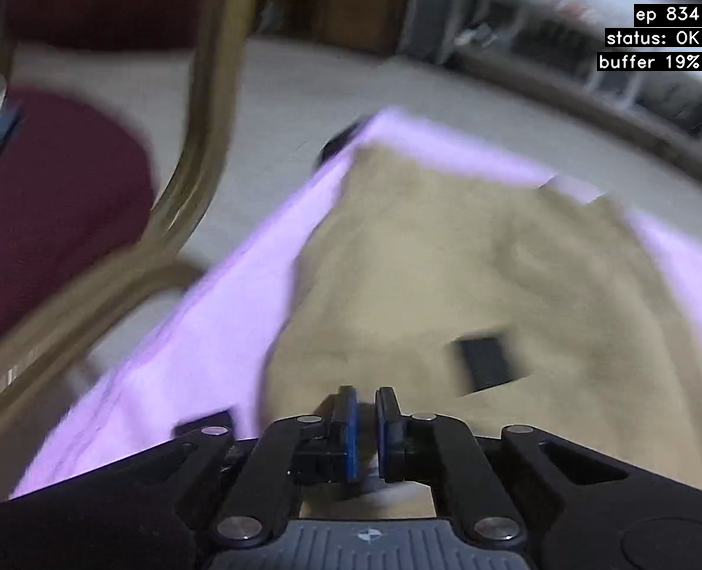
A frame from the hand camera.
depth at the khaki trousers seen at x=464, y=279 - 0.225 m
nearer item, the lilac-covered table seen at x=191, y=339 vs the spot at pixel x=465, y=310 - the lilac-covered table seen at x=191, y=339
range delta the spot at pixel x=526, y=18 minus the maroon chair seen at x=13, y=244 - 1.451 m
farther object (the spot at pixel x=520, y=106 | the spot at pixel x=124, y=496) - the spot at pixel x=520, y=106
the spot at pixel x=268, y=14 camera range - 1.880 m
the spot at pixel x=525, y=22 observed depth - 1.623 m
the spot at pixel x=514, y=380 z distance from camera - 0.180 m
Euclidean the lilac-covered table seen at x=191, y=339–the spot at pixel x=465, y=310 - 0.128 m
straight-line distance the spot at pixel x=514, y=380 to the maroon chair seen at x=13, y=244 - 0.236 m
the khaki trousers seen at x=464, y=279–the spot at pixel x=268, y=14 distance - 2.188 m
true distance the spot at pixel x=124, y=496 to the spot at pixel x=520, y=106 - 1.996 m
